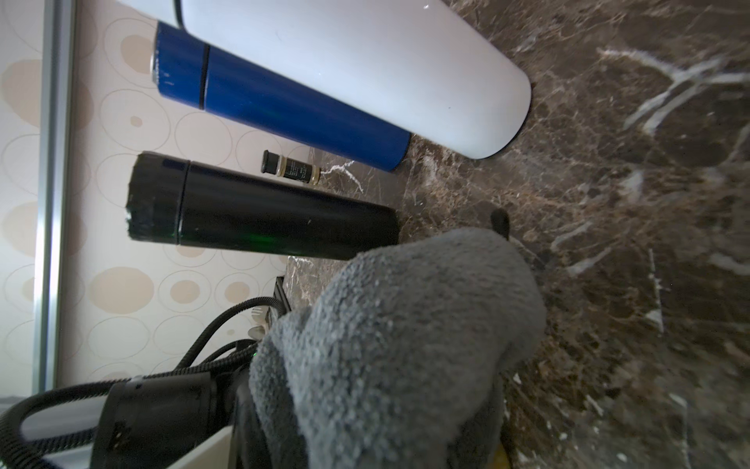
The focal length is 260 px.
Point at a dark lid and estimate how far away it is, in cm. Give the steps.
Location: (160, 173)
Endpoints: (149, 240), (162, 155)
Apparent size = sqrt((162 - 149)**2 + (240 - 155)**2) = 86 px
Real size ~ 5.8 cm
Depth = focal length * real size / apparent size = 260 * 5.8 / 86 = 17.5 cm
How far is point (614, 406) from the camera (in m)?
0.126
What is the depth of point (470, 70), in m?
0.148
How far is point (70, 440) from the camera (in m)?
0.187
